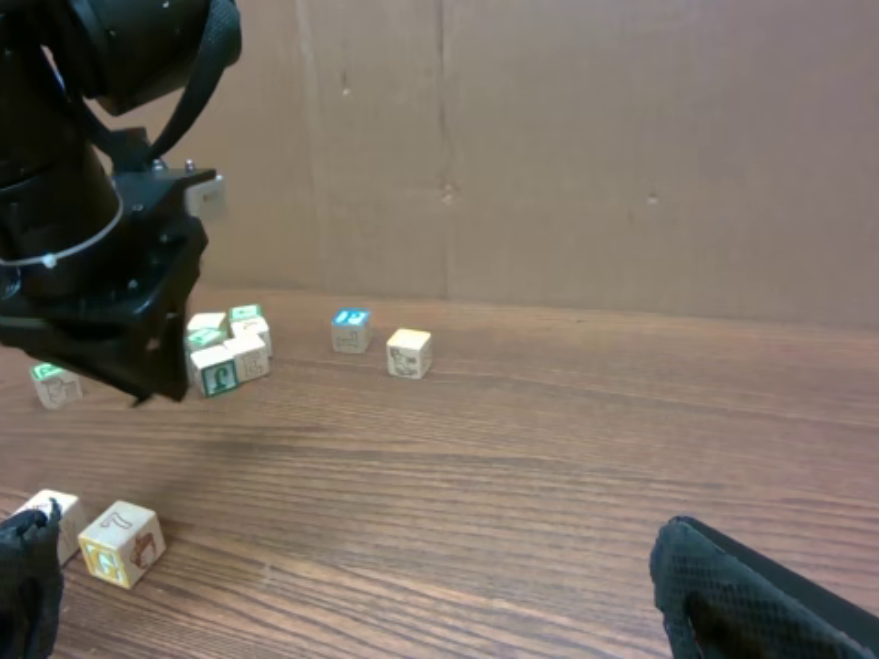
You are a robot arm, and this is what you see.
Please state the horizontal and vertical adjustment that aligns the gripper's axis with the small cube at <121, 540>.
13.3 centimeters left and 16.3 centimeters down

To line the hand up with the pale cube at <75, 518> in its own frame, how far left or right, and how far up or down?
17.4 centimeters left and 17.5 centimeters down

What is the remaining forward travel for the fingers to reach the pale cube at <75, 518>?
about 19.6 centimeters

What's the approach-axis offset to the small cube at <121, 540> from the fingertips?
about 16.7 centimeters

